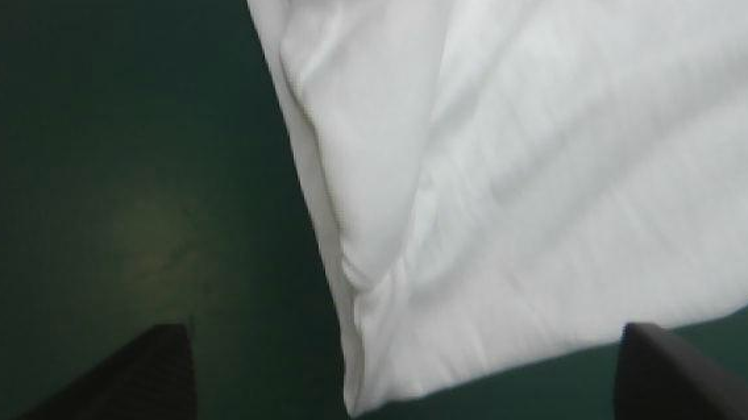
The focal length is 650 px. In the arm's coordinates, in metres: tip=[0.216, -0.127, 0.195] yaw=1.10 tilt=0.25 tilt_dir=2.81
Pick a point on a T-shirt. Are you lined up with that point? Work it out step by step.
T-shirt: pixel (553, 152)
Where the gripper would land: (417, 257)
Error right in the picture ~ 0.047 m
Error up in the picture ~ 0.034 m
Picture right, in the arm's axes = (cos(yaw), sin(yaw)) = (cos(1.10), sin(1.10)) = (0.454, 0.891)
Picture up, in the arm's axes = (-sin(yaw), cos(yaw)) = (-0.891, 0.454)
Move = error right * picture right + error up * picture up = 0.047 * (0.454, 0.891) + 0.034 * (-0.891, 0.454) = (-0.009, 0.057) m
Target = tip + move = (0.216, -0.127) + (-0.009, 0.057) = (0.207, -0.070) m
Length of the move = sqrt((-0.009)**2 + 0.057**2) = 0.058 m
Lined up (within 0.02 m)? 0.058 >= 0.02, so no
